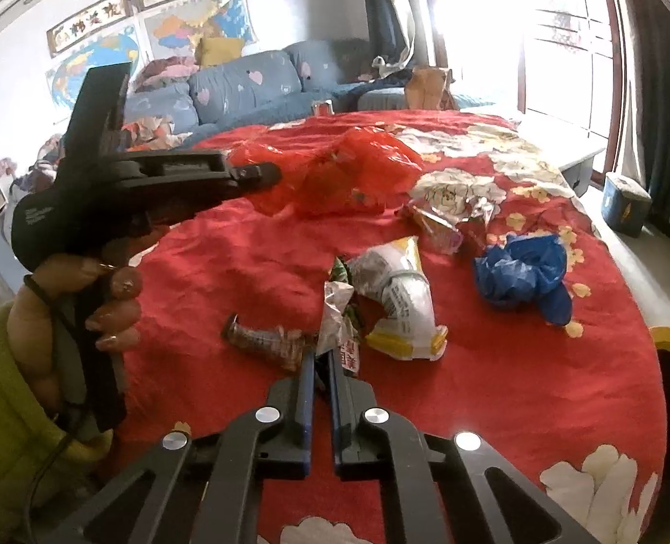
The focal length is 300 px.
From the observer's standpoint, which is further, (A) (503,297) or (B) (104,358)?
(A) (503,297)

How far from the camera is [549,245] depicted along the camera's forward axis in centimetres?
17.2

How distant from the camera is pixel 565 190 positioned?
0.881 ft

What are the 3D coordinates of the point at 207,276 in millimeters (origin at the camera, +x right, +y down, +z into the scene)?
(-116, 3, 253)

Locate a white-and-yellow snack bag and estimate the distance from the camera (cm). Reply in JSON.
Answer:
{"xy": [400, 300], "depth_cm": 15.7}

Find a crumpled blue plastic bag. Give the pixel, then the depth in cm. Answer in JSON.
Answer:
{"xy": [523, 271], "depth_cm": 16.5}

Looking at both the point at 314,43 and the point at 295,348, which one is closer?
the point at 295,348

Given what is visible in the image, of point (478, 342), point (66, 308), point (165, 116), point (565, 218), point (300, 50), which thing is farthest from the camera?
point (300, 50)

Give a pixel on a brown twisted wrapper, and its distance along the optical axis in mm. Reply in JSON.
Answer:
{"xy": [265, 341], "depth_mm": 174}

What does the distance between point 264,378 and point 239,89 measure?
8.576 ft

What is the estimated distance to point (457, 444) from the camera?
64 millimetres

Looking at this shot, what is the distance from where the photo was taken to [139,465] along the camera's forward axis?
1.89 inches

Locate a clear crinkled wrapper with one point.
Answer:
(335, 309)

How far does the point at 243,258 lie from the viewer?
262 mm

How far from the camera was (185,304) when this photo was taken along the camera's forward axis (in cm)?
23.0

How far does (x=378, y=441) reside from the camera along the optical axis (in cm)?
7.1

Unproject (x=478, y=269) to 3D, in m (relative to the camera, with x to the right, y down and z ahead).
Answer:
(0.099, -0.002, 0.187)

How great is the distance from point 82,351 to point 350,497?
0.507ft

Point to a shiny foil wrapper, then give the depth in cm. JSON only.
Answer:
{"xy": [438, 227], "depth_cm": 23.1}

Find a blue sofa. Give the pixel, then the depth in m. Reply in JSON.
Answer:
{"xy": [245, 87], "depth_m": 2.092}

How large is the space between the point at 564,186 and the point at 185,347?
1.461ft

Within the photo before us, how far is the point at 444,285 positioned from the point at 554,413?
0.388 ft

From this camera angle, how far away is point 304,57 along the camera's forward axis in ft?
7.30
